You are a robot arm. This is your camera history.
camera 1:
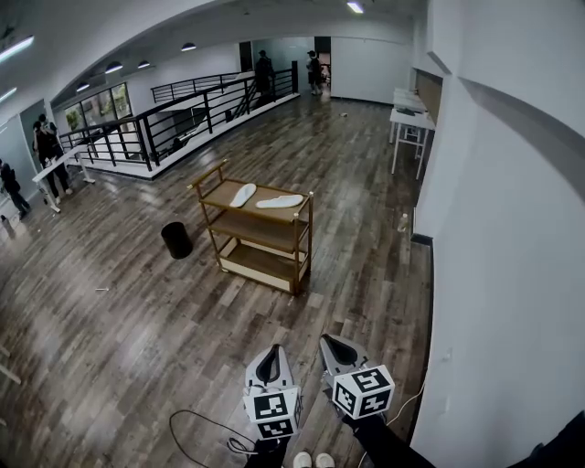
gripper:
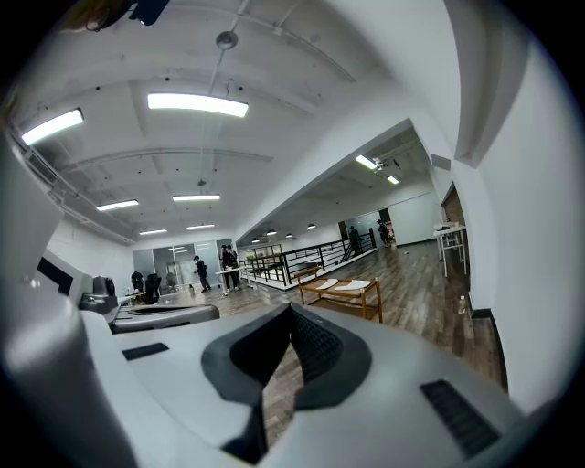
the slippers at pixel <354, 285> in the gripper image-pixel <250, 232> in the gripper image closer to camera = the slippers at pixel <354, 285> in the gripper image
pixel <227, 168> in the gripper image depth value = 11.1 ft
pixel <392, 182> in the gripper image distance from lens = 15.4 ft
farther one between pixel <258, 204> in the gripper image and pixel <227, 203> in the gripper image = pixel <227, 203> in the gripper image
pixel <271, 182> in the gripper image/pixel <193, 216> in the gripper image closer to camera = pixel <271, 182> in the gripper image
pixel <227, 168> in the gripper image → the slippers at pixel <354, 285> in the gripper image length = 13.2 ft
